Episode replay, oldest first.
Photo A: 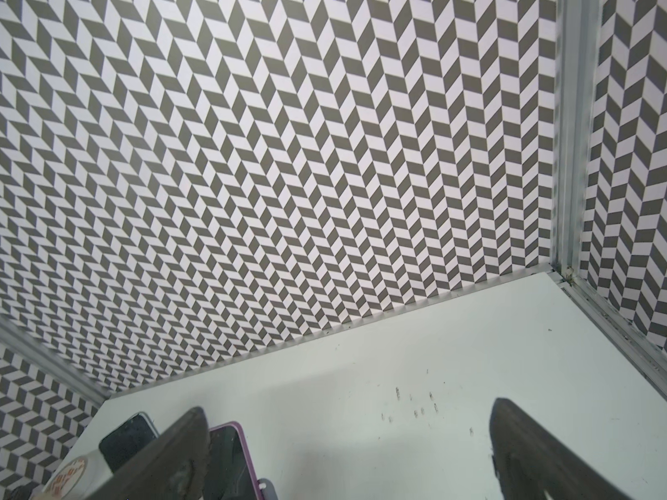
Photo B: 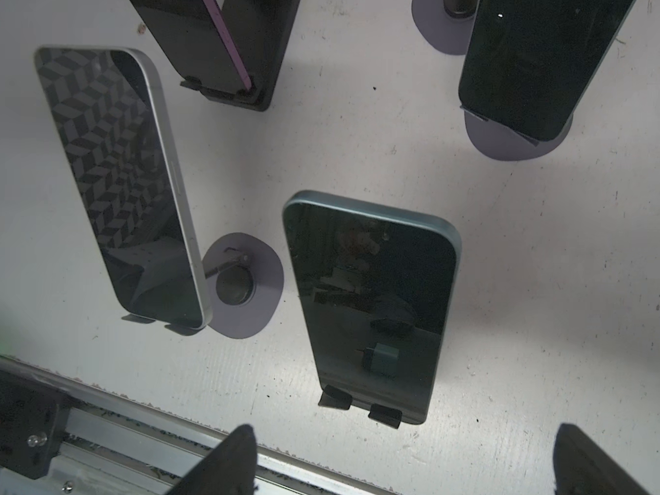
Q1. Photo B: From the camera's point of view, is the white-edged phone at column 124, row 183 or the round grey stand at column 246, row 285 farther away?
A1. The round grey stand

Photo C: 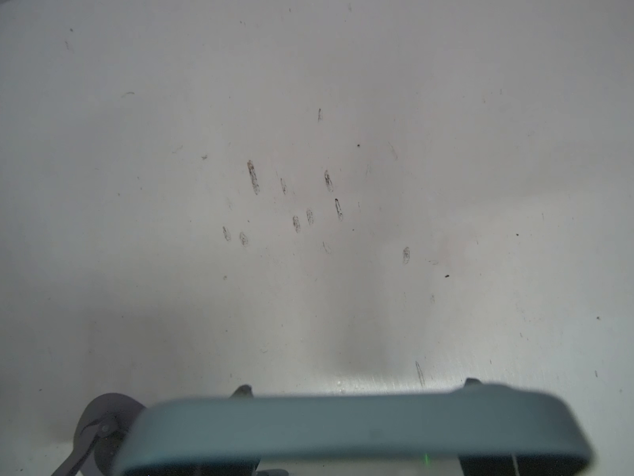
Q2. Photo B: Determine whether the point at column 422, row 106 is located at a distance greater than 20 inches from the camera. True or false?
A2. False

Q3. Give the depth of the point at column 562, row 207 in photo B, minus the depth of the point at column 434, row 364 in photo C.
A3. 2.0 inches

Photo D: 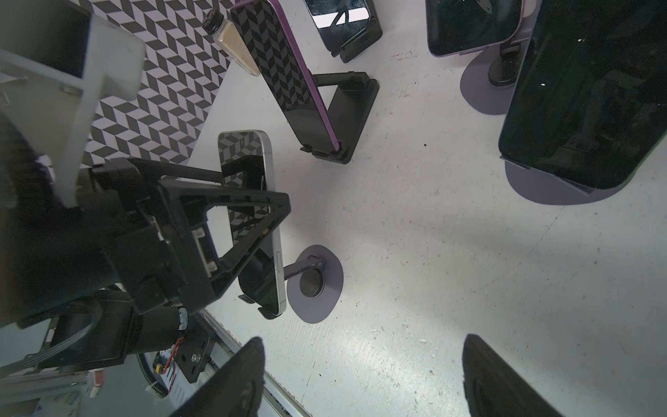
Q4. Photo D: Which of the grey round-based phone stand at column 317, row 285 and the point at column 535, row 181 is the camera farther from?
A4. The grey round-based phone stand at column 317, row 285

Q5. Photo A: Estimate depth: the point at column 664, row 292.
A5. ~13.8 inches

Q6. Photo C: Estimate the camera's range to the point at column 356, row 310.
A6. ~7.1 inches

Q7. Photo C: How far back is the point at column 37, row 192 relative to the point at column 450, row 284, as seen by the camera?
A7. ~2.5 inches

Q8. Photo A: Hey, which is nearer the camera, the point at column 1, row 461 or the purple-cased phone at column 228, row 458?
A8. The purple-cased phone at column 228, row 458

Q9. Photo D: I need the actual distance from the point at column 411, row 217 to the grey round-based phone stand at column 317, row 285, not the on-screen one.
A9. ~5.1 inches

